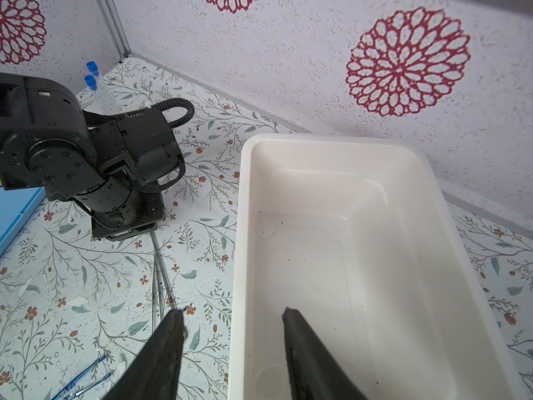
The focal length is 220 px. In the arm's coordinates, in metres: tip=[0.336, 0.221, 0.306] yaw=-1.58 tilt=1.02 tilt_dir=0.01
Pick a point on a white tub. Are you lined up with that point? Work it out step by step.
White tub: at (241, 243)
Going straight down, the gripper lands at: (236, 332)
Error right in the image ≈ 0.006 m
Error up in the image ≈ 0.075 m
Image right, in the arm's axes = (cos(yaw), sin(yaw)) = (cos(-1.58), sin(-1.58)) = (-0.009, -1.000)
Image up, in the arm's axes = (-sin(yaw), cos(yaw)) = (1.000, -0.009)
Move = error right · image right + error up · image up = 0.006 · (-0.009, -1.000) + 0.075 · (1.000, -0.009) = (0.075, -0.007) m
Goal = tip + move = (0.336, 0.221) + (0.075, -0.007) = (0.411, 0.214) m
Length of the move = √(0.075² + (-0.007)²) = 0.075 m
Lined up (within 0.02 m)? 0.075 ≥ 0.02, so no
